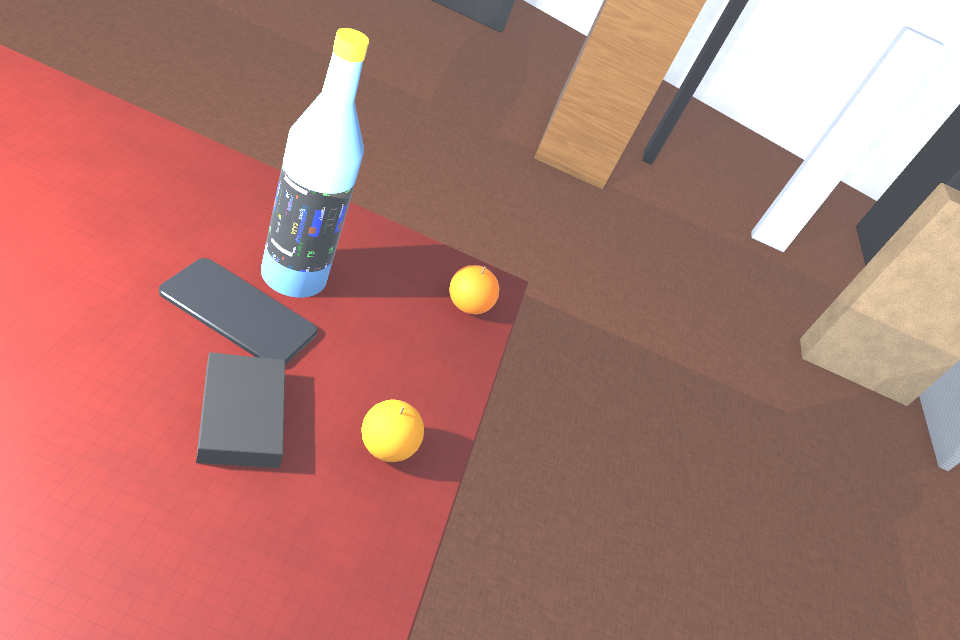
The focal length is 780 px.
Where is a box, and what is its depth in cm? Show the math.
Position in the image: (242, 411)
Edge pixels: (202, 407), (283, 416)
Size in the image = √((283 - 202)² + (416 - 407)²) = 81 px
Physical size ≈ 7.2 cm
Depth = focal length · physical size / size in the image = 780 · 7.2 / 81 = 69.3 cm
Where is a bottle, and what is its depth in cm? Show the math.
Position in the image: (317, 178)
Edge pixels: (285, 153), (357, 171)
Size in the image = √((357 - 285)² + (171 - 153)²) = 74 px
Physical size ≈ 7.2 cm
Depth = focal length · physical size / size in the image = 780 · 7.2 / 74 = 75.9 cm
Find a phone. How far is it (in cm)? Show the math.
Position in the image: (238, 311)
Edge pixels: (177, 273), (300, 350)
Size in the image = √((300 - 177)² + (350 - 273)²) = 145 px
Physical size ≈ 15.9 cm
Depth = focal length · physical size / size in the image = 780 · 15.9 / 145 = 85.5 cm
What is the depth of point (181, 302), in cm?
81.1
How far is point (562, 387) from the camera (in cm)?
201.4
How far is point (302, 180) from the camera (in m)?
0.777
